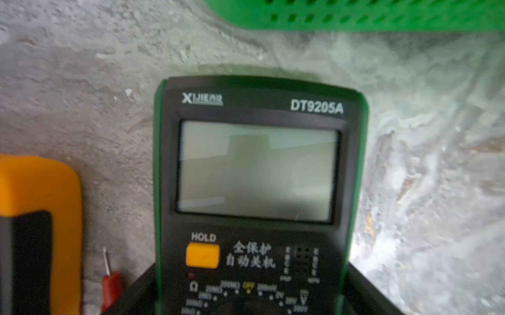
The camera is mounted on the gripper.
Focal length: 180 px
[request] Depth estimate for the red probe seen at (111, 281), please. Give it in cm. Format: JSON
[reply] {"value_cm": 9.3}
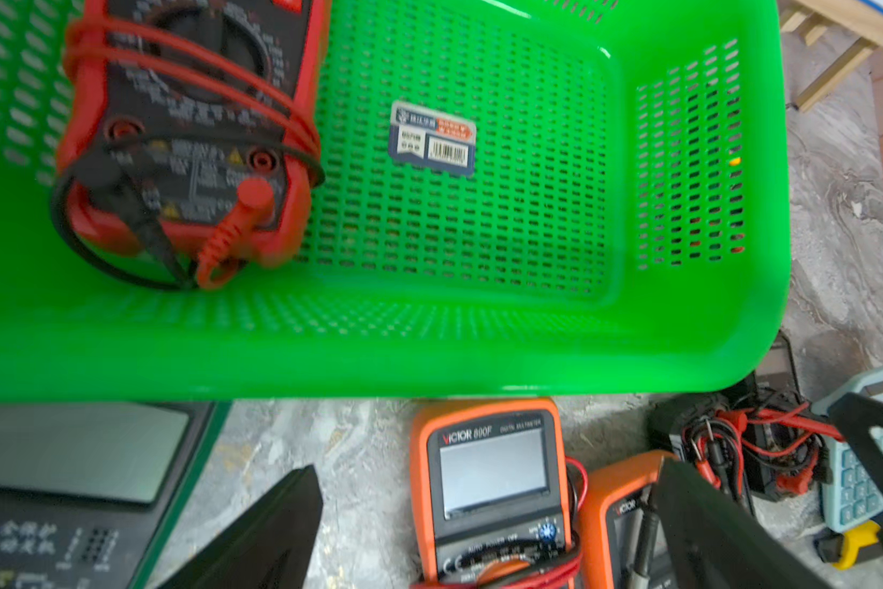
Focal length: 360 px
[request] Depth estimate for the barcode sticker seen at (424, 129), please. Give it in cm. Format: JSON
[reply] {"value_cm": 22.1}
